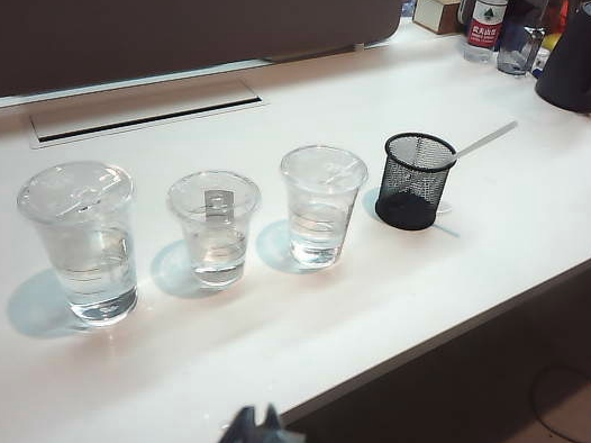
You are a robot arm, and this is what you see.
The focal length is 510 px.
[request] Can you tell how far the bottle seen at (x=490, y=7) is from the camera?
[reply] 1.080 m
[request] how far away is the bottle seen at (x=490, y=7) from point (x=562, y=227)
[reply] 0.600 m
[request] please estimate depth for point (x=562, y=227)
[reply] 0.702 m
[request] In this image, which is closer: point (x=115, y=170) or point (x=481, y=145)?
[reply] point (x=115, y=170)
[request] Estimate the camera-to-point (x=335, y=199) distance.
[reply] 0.535 m
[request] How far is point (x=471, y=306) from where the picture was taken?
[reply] 0.578 m
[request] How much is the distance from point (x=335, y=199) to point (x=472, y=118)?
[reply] 0.527 m
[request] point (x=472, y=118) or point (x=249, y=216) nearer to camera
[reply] point (x=249, y=216)
